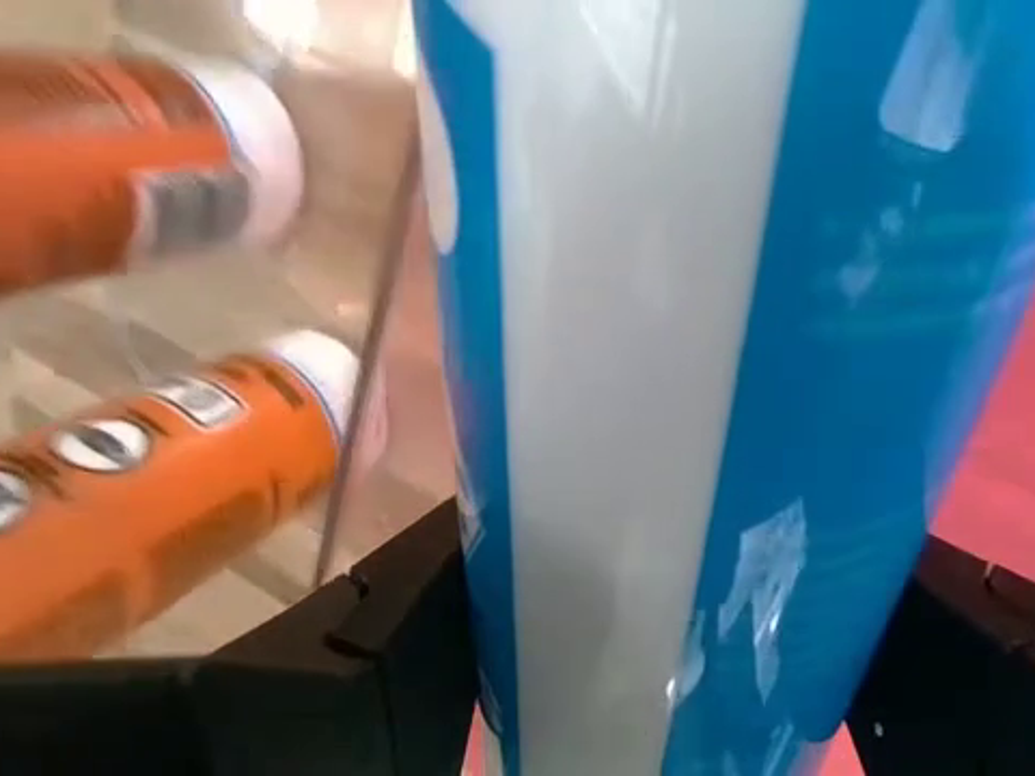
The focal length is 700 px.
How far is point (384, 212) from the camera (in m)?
0.191
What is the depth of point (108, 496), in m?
0.138
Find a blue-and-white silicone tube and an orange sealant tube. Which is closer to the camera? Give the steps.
Blue-and-white silicone tube: pixel (755, 184), depth ~ 4.5 cm
Orange sealant tube: pixel (54, 535), depth ~ 12.9 cm
Compare the depths: 4.5 < 12.9
Answer: blue-and-white silicone tube
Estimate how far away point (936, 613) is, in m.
0.067
